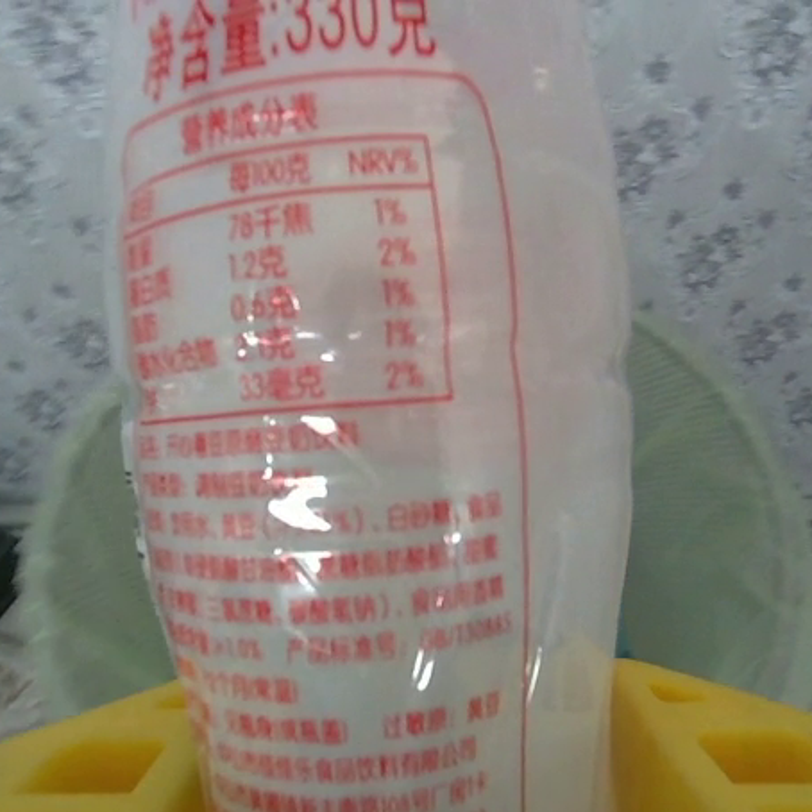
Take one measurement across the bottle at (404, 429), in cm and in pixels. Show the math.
True size: about 5.2 cm
Endpoints: (133, 429), (632, 429)
Apparent size = 632 - 133 = 499 px
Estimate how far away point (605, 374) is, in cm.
7.4
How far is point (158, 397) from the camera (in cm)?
6.4
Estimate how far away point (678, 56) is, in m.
0.337
